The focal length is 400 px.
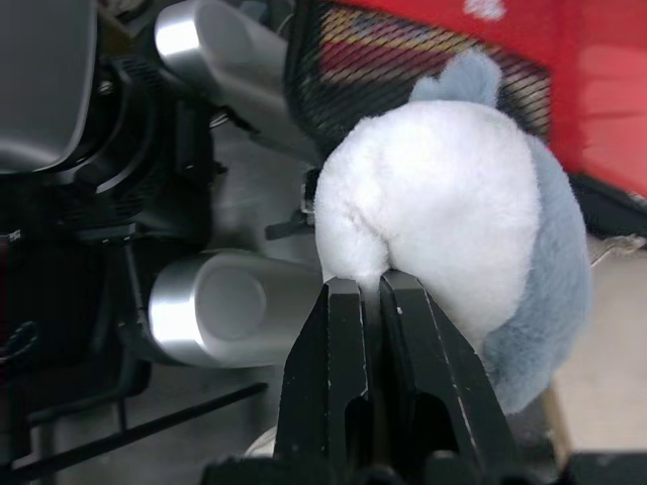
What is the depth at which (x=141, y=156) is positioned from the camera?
0.787 ft

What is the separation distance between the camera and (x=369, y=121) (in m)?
0.10

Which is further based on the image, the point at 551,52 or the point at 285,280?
the point at 285,280

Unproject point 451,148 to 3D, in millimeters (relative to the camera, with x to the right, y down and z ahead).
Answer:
(30, -21, 90)

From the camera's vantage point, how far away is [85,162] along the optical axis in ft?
0.72

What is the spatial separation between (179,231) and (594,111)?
0.26m

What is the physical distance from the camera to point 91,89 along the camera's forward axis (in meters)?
0.19

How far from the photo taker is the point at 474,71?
0.10m

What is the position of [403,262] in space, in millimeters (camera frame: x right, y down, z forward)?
(21, 5, 96)

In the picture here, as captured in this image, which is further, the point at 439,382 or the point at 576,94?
the point at 576,94

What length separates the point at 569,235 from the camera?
0.09 metres

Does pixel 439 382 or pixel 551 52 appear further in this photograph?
pixel 551 52

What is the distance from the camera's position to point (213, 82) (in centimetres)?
33.9

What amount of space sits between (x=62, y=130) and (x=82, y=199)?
0.07m

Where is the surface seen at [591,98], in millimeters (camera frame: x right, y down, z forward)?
(126, -66, 181)

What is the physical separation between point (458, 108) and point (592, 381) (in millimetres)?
143

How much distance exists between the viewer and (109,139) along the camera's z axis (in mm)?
224

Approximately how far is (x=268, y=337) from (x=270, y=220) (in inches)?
24.66

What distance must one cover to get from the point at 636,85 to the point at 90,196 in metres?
0.30

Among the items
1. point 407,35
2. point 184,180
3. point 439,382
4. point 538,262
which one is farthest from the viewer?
point 184,180

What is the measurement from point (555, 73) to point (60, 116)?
0.23 m

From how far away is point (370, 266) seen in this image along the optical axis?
9.5cm

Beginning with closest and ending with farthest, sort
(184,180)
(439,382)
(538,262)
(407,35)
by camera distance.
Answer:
1. (439,382)
2. (538,262)
3. (407,35)
4. (184,180)
